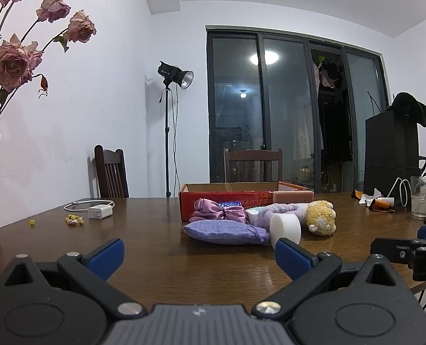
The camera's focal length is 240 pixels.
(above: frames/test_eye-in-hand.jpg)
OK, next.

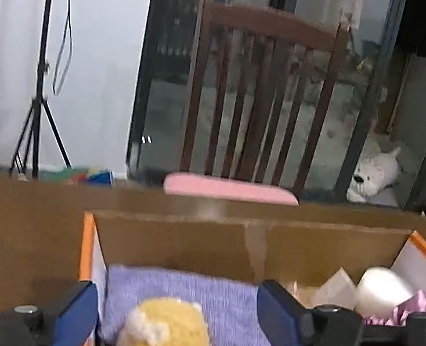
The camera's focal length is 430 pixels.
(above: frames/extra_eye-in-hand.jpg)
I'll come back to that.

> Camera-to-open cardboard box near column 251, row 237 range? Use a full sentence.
In this image, the depth of the open cardboard box near column 251, row 237 is roughly 382 millimetres.
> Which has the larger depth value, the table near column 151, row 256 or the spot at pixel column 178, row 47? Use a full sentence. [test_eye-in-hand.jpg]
Of the table near column 151, row 256 and the spot at pixel column 178, row 47, the one with the larger depth is the spot at pixel column 178, row 47.
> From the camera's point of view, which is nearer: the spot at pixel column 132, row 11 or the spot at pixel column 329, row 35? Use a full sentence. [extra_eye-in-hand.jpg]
Between the spot at pixel column 132, row 11 and the spot at pixel column 329, row 35, the one that comes first in depth is the spot at pixel column 329, row 35.
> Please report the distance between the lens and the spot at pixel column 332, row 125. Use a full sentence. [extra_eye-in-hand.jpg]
Judging by eye, the spot at pixel column 332, row 125 is 2217 millimetres from the camera.
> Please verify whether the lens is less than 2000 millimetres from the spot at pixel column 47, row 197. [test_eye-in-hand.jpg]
Yes.
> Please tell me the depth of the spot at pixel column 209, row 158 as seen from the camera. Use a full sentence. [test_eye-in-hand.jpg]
The spot at pixel column 209, row 158 lies at roughly 2275 millimetres from the camera.
